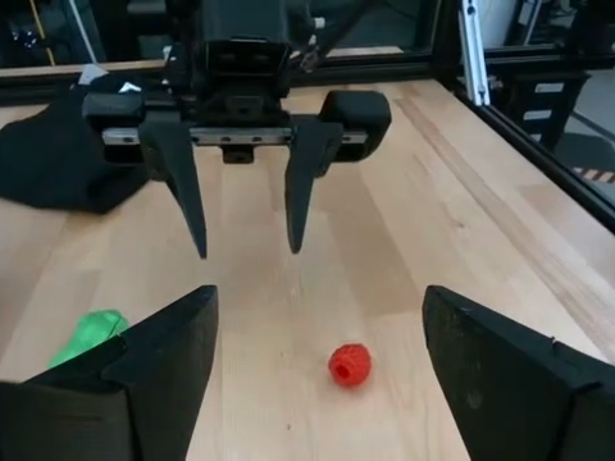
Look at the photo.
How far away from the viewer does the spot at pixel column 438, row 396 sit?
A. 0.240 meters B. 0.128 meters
A.

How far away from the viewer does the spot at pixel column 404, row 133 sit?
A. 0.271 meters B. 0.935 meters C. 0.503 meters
C.

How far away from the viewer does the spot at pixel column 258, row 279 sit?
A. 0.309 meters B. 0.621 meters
A.

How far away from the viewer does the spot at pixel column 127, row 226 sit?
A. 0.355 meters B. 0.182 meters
A.

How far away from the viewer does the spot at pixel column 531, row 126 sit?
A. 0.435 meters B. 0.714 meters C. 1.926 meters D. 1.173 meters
B.

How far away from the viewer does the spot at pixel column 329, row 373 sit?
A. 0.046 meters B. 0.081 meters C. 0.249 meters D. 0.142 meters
C.

